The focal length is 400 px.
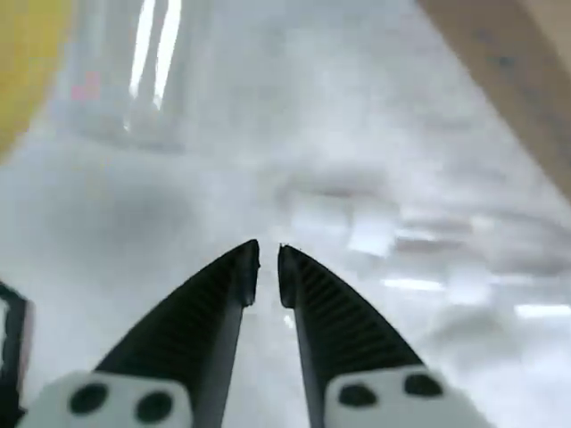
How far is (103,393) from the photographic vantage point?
0.074 metres

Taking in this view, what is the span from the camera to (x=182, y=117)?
15.9 cm

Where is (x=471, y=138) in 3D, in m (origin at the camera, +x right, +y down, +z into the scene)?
(0.069, -0.030, 0.158)

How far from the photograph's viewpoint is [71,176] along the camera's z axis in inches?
6.53

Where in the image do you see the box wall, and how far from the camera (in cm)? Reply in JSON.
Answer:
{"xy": [517, 71], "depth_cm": 15.0}

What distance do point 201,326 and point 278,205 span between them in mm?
79

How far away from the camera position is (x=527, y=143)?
0.518ft

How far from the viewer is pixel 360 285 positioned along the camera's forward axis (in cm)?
17.7

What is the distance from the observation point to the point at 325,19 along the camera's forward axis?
148mm

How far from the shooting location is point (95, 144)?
162 mm

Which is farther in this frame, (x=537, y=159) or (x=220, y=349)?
(x=537, y=159)

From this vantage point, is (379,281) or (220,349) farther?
(379,281)

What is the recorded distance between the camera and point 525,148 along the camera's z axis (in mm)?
158

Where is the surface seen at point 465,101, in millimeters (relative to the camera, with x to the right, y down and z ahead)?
(65, -43, 154)

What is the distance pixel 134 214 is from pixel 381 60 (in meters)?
0.117

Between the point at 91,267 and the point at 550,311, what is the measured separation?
7.99 inches

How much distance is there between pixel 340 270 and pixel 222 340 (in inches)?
3.37
